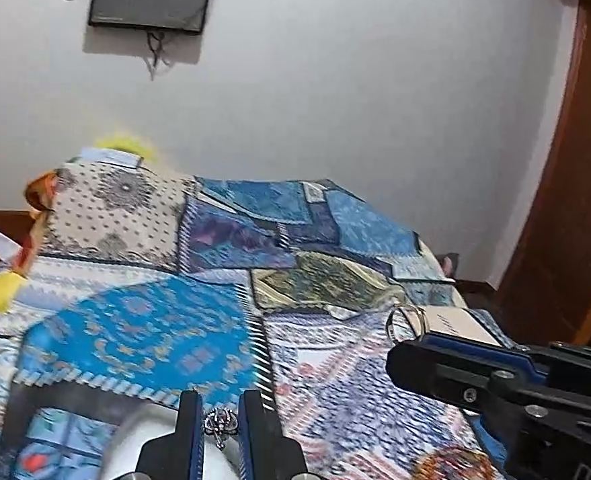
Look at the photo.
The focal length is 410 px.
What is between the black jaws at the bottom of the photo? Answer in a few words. A small, ornate silver-coloured piece.
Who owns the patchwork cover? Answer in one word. Unknown
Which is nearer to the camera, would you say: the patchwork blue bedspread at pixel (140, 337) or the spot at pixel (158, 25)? The patchwork blue bedspread at pixel (140, 337)
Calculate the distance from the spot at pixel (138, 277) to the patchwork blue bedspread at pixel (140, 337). 237 millimeters
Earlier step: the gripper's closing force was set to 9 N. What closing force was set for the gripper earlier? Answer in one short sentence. The closing force was set to 9 N.
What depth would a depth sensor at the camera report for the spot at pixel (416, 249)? 906 millimeters
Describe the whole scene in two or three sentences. A surface that looks like a bed is covered with patchwork fabric in blue, white and other patterned pieces. Behind it is a plain pale wall with a dark panel mounted near the top, and there is brown wood along the right side. Black mechanical parts show in the foreground.
